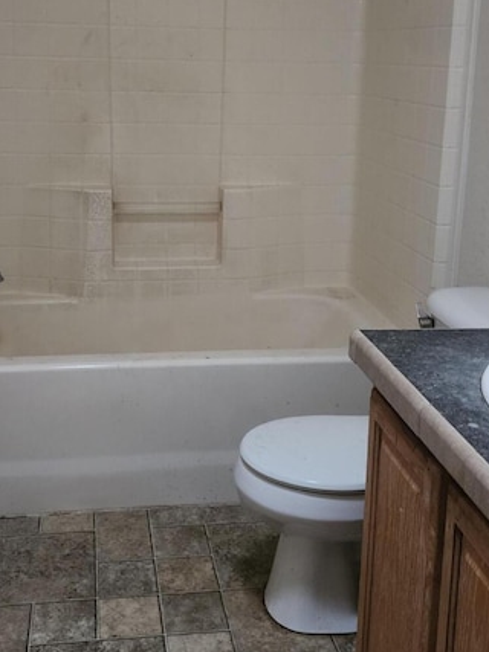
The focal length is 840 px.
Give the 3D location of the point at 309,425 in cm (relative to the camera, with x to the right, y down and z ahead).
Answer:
(17, 26, 225)

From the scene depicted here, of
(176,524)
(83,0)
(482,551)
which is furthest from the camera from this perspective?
(83,0)

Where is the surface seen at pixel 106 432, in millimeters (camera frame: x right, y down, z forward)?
(-420, 319, 2580)

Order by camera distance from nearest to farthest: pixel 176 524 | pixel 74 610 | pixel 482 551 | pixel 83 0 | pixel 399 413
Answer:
1. pixel 482 551
2. pixel 399 413
3. pixel 74 610
4. pixel 176 524
5. pixel 83 0

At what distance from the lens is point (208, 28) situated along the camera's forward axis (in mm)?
3189

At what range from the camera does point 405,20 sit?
2.82 m

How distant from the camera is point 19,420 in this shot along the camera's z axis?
2.52m

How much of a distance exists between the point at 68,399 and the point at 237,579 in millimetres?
711

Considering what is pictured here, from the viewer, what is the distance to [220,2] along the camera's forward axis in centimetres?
317

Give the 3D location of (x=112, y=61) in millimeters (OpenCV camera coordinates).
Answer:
(-512, -1024, 3162)

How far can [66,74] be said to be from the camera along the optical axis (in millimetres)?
3141

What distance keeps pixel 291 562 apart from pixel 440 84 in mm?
1441

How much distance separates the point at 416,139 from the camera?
2750 mm

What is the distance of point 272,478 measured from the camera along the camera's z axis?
6.59 ft

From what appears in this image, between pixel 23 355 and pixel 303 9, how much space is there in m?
1.72

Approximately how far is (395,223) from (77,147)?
1259 mm

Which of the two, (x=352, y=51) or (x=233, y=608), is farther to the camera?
(x=352, y=51)

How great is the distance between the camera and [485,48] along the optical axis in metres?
2.31

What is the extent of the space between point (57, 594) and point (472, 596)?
1347 mm

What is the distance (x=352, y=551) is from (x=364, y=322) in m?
1.08

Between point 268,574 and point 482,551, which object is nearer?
point 482,551

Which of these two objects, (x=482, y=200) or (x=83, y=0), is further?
(x=83, y=0)

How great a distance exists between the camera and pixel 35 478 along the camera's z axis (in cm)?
258
